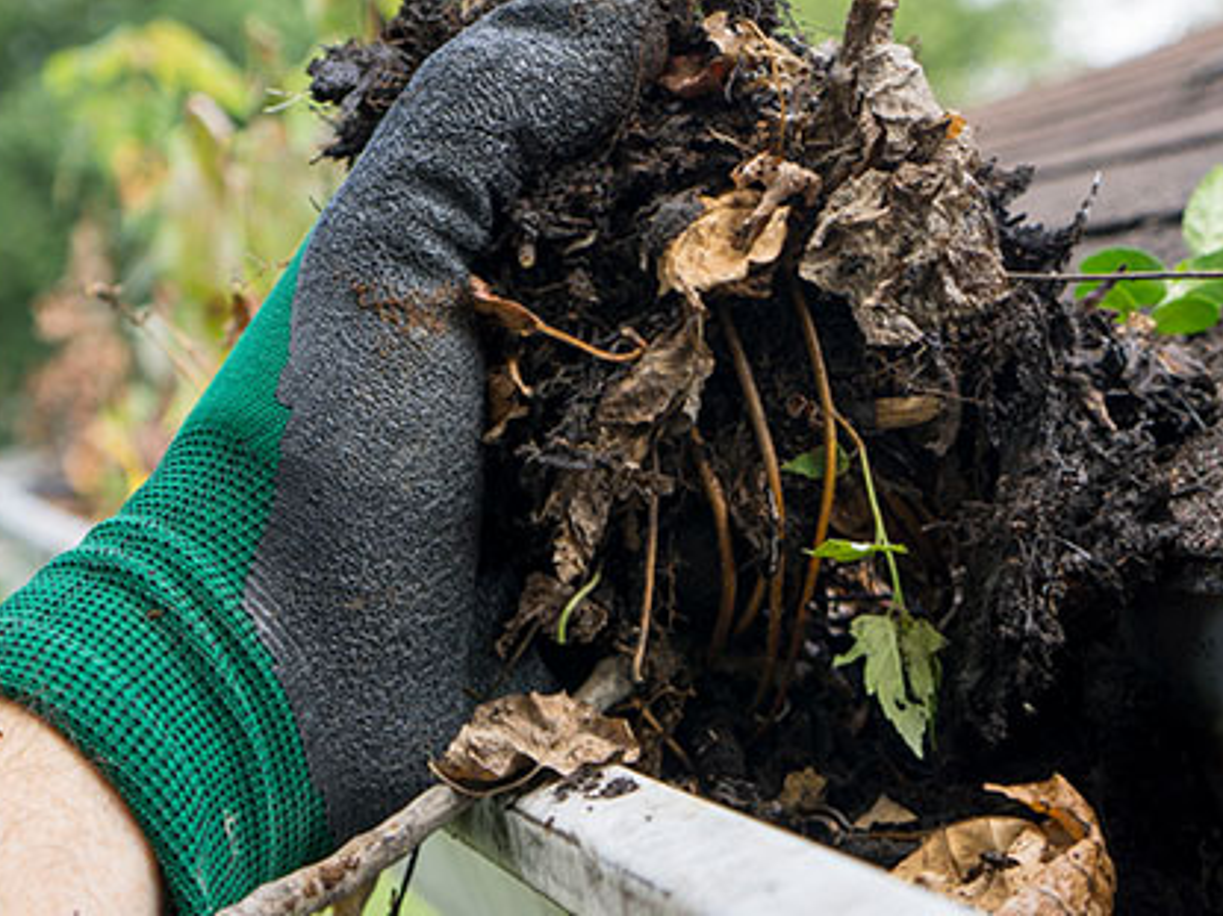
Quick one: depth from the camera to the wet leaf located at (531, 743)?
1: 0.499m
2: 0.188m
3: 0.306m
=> 3
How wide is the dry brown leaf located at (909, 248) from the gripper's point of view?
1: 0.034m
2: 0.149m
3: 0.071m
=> 1
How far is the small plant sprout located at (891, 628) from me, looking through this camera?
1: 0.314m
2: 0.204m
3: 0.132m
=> 1
